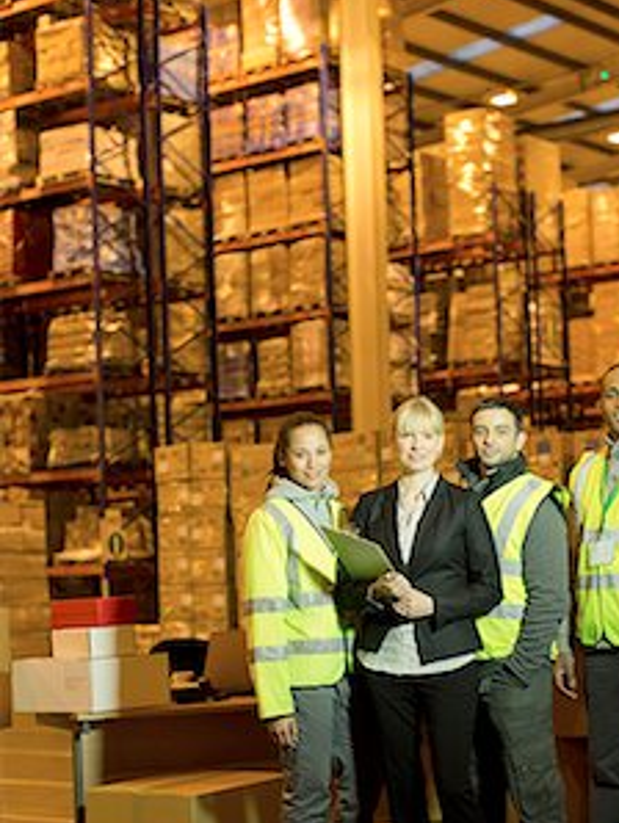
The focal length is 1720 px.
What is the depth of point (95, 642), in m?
6.441
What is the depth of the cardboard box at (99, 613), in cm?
648.0
